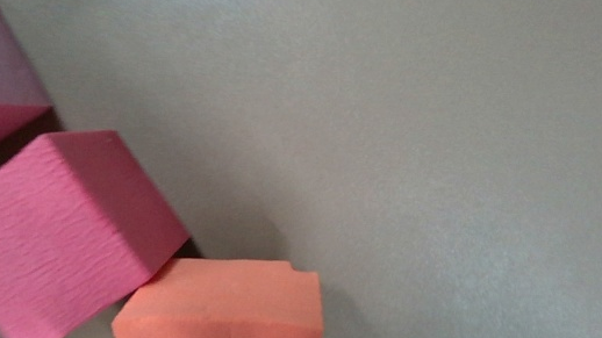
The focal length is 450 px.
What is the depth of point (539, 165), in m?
0.189
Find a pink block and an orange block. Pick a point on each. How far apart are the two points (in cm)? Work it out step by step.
Pink block: at (69, 229), depth ~ 15.3 cm
Orange block: at (219, 335), depth ~ 12.8 cm
Gap across the image ~ 6.0 cm
Depth gap = 15.3 - 12.8 = 2.5 cm
Distance = sqrt(gap across the image**2 + depth gap**2) = sqrt(6.0**2 + 2.5**2) = 6.5 cm
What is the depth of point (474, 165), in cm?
19.2
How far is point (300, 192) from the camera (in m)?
0.201
